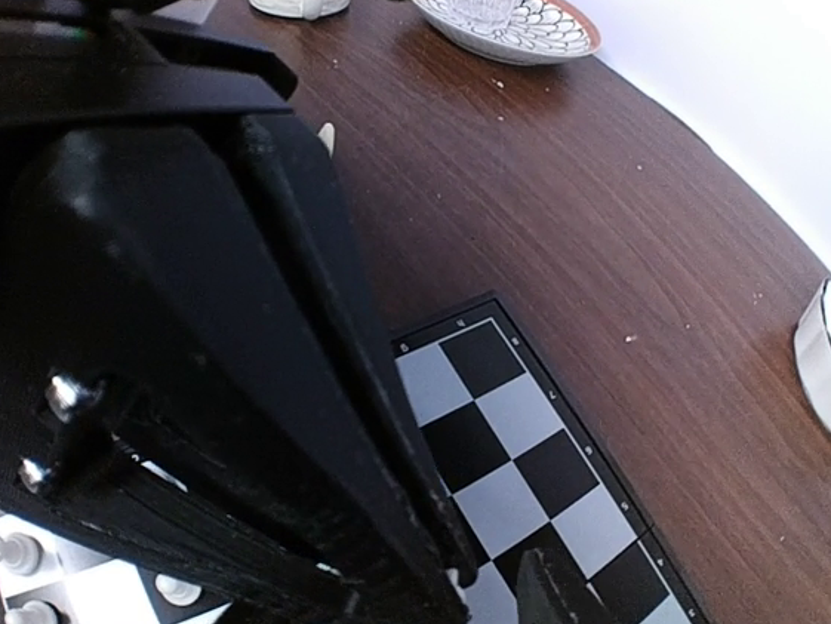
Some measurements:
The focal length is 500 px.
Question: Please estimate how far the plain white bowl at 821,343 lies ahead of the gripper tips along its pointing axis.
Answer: 16.7 cm.

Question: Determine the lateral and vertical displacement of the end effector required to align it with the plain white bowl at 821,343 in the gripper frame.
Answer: Right 27.9 cm; down 3.8 cm.

